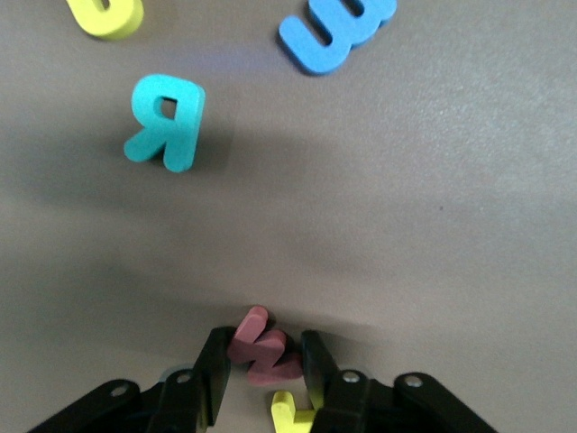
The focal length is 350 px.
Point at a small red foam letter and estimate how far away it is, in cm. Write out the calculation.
Location: (262, 351)
Endpoints: (240, 324), (285, 380)
Apparent size = √((285 − 240)² + (380 − 324)²) = 72 px
Physical size ≈ 3.0 cm
Depth = focal length × physical size / apparent size = 350 × 3.0 / 72 = 14.6 cm
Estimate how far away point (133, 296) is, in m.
0.155
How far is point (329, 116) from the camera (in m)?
0.133
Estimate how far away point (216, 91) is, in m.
0.134
